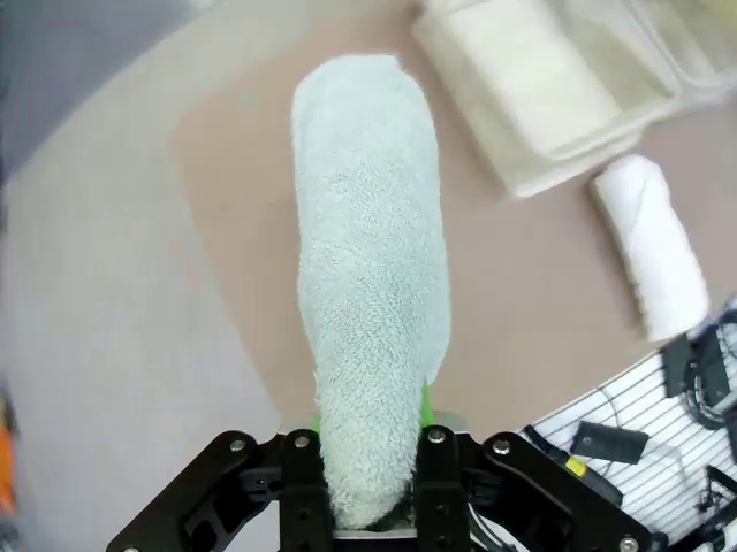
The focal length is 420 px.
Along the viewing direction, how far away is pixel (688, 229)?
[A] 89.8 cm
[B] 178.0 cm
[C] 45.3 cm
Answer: [C]
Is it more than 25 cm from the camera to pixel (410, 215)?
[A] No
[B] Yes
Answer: [A]
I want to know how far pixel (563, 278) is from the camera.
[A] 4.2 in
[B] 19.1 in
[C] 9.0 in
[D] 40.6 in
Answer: [B]
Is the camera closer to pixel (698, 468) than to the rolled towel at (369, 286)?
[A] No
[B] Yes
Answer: [A]
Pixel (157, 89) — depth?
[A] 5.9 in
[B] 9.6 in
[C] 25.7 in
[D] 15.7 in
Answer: [C]
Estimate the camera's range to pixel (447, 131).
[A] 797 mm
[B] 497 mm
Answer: [B]
